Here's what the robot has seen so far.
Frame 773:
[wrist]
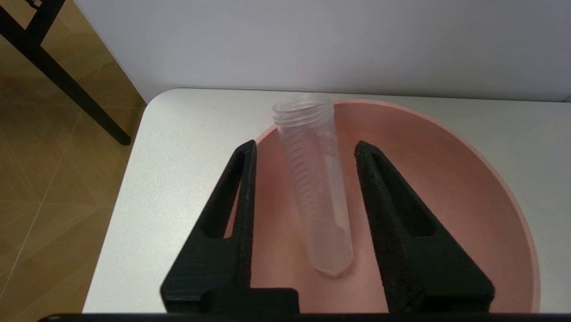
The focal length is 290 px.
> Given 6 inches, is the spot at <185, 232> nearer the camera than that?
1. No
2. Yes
1. No
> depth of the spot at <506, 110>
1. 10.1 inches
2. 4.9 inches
1. 10.1 inches
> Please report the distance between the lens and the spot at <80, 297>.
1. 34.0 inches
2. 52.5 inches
1. 34.0 inches
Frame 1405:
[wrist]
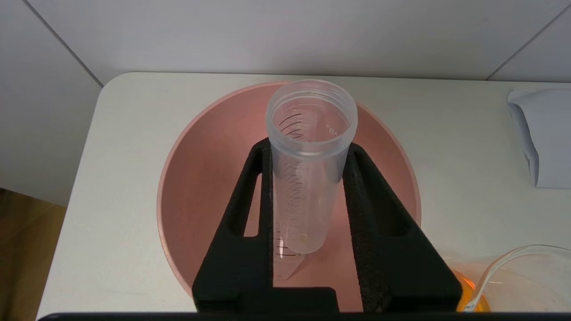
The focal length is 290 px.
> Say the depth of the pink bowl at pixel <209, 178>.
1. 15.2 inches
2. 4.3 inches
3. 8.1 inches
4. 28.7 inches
3. 8.1 inches
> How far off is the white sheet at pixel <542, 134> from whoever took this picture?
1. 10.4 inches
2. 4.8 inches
1. 10.4 inches
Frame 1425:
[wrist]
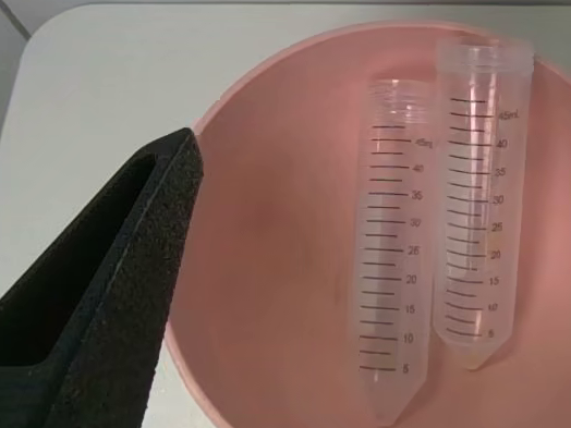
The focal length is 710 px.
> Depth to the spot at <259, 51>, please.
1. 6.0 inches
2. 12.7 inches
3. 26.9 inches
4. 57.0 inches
2. 12.7 inches
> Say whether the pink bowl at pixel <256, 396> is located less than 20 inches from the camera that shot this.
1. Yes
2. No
1. Yes
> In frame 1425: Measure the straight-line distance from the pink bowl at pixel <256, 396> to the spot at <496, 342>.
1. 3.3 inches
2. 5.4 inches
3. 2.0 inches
1. 3.3 inches
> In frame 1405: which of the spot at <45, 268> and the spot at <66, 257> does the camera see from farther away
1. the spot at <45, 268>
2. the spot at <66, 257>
1. the spot at <45, 268>
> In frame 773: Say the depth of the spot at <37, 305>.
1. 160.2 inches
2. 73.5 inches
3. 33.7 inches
3. 33.7 inches
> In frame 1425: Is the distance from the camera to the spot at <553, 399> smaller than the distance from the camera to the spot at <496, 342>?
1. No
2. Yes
2. Yes
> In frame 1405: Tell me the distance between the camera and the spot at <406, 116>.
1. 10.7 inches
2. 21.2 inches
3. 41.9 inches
1. 10.7 inches
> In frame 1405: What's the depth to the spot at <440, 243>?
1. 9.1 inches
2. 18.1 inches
1. 9.1 inches
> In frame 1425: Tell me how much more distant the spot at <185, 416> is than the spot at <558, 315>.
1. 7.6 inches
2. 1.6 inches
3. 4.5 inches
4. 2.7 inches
2. 1.6 inches
